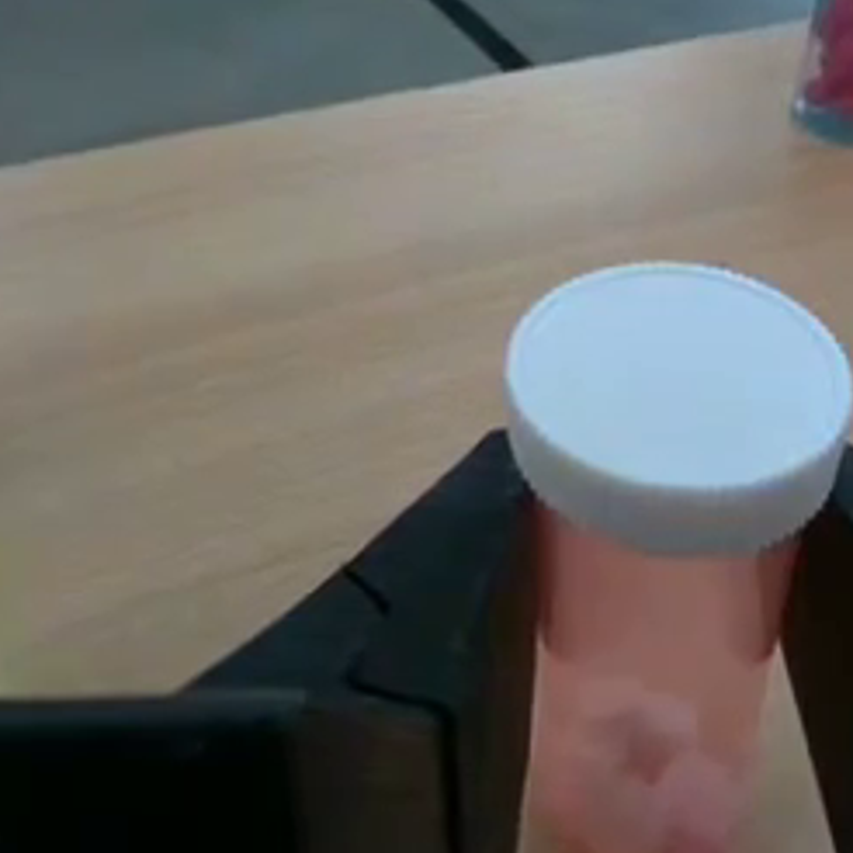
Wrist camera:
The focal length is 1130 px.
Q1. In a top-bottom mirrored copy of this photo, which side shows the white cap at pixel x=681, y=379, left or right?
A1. right

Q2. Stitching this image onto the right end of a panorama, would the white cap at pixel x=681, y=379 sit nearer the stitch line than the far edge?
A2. no

